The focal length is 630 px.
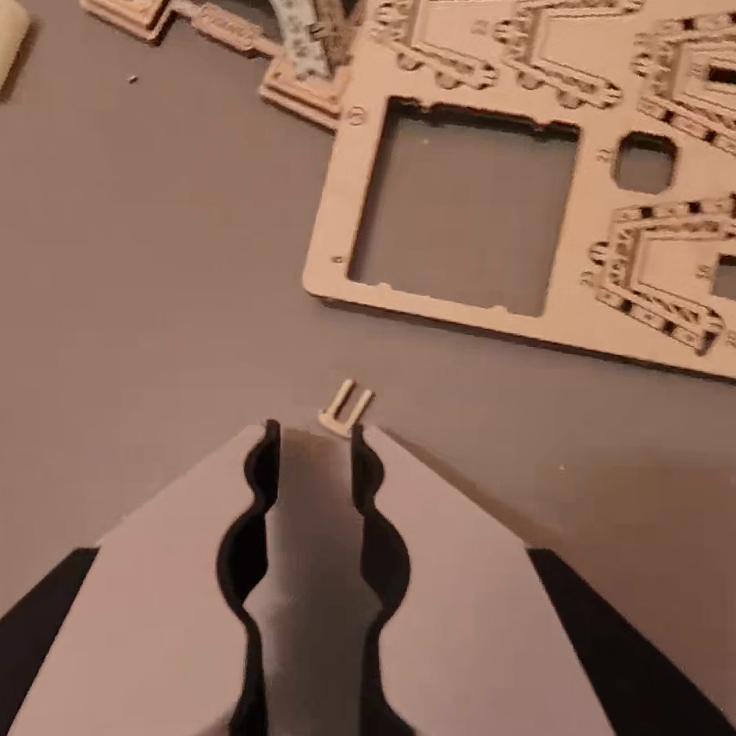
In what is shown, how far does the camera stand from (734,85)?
17.1 centimetres

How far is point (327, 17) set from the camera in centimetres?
17.2

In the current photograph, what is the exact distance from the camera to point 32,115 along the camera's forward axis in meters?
0.188

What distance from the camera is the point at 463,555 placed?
0.093 meters

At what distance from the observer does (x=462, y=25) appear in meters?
0.177

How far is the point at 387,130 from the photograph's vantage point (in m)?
0.181

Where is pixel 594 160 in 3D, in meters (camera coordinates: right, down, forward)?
(0.052, -0.045, 0.168)

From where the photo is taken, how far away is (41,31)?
0.640 ft

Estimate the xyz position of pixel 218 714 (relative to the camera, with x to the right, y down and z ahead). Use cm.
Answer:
(-1.7, 3.9, 6.3)

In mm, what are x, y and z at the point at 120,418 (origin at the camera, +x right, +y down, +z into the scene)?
(-67, 16, 164)

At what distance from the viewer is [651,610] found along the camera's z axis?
144 mm

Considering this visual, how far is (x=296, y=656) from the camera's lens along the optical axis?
145 millimetres
